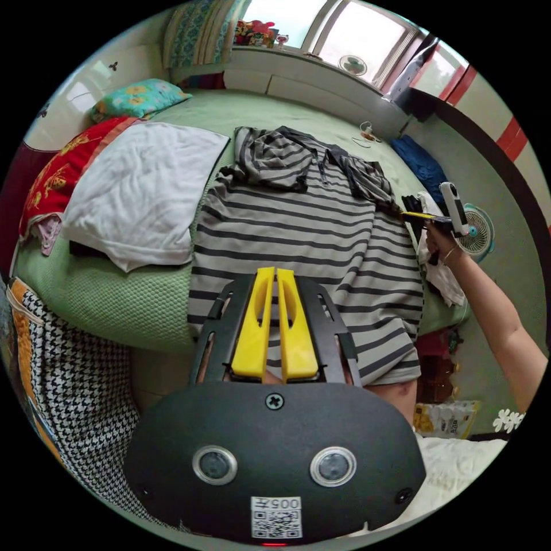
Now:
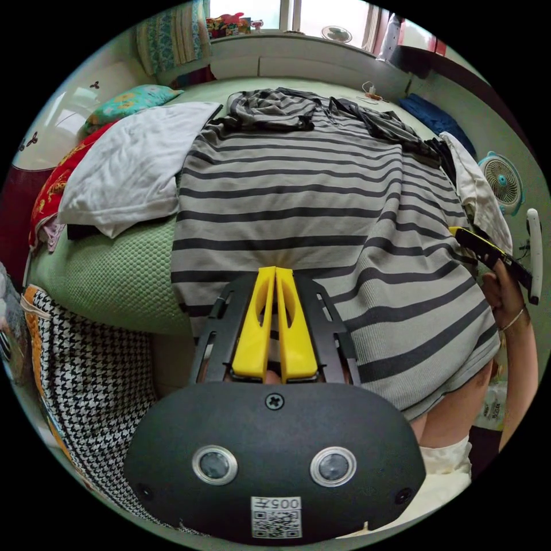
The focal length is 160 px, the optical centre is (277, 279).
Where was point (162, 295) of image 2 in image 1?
[177, 329]
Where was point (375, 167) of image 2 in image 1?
[348, 234]
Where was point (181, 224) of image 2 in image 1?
[197, 277]
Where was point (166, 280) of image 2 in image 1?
[182, 319]
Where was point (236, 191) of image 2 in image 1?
[240, 253]
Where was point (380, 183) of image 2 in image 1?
[348, 252]
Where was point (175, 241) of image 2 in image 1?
[192, 290]
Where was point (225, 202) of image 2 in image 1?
[232, 261]
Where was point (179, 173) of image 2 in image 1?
[193, 225]
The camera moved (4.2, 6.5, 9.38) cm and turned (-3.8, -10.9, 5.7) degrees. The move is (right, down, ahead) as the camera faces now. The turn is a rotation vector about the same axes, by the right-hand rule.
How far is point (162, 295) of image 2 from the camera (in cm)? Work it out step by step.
In image 1: (177, 329)
Lens distortion: too large to triangulate
Depth: about 19.3 cm
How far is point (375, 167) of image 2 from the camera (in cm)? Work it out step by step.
In image 1: (348, 234)
Lens distortion: too large to triangulate
Depth: about 24.2 cm
